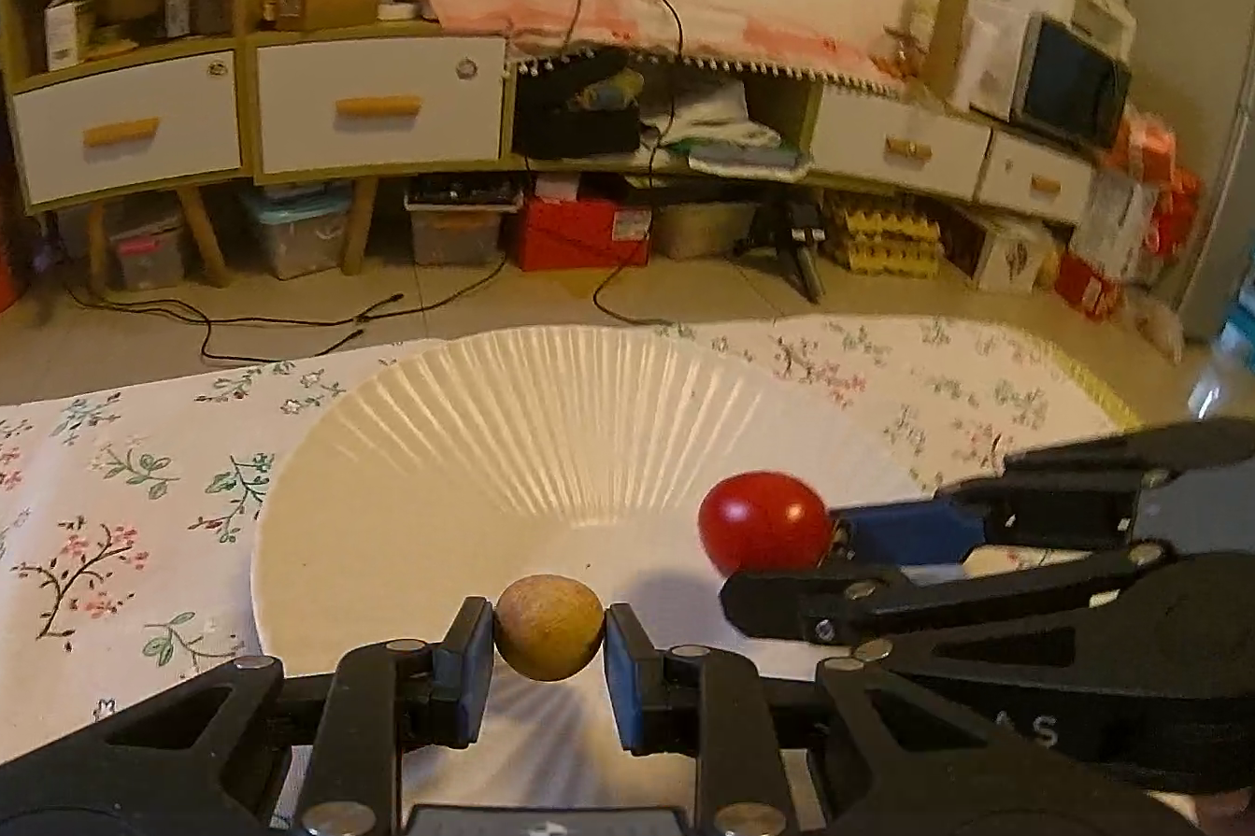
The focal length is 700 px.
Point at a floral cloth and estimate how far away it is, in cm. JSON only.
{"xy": [54, 530], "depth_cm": 21.6}
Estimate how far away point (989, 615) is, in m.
0.104
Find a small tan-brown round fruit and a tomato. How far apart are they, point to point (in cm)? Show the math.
Small tan-brown round fruit: at (549, 628), depth ≈ 14.0 cm
Tomato: at (764, 522), depth ≈ 17.1 cm
Gap in the image plane ≈ 5.8 cm
Depth gap = 17.1 - 14.0 = 3.1 cm
Total distance = √(gap in the image plane² + depth gap²) = √(5.8² + 3.1²) = 6.6 cm
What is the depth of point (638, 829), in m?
0.060
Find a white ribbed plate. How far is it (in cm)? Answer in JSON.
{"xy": [568, 418], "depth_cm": 25.6}
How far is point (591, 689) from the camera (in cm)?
19.0
